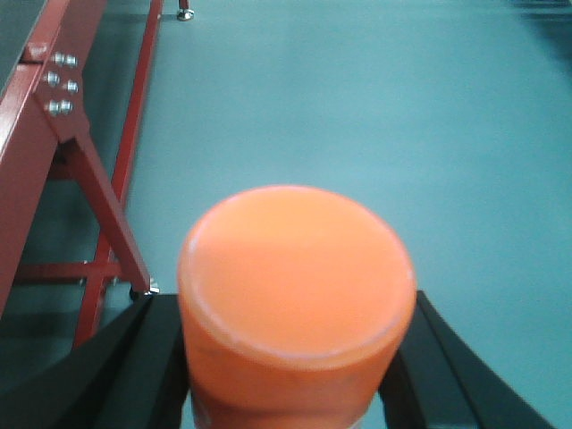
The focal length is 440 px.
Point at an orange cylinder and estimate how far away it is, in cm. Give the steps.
Location: (295, 269)
Edge pixels: (180, 307), (415, 307)
Size in pixels = 415 - 180 = 235 px
Actual size: about 5.0 cm
Distance from the camera = focal length * actual size / size in pixels = 440 * 5.0 / 235 = 9.4 cm
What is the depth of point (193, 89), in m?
1.723
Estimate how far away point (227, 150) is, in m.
1.525
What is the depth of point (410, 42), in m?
1.910
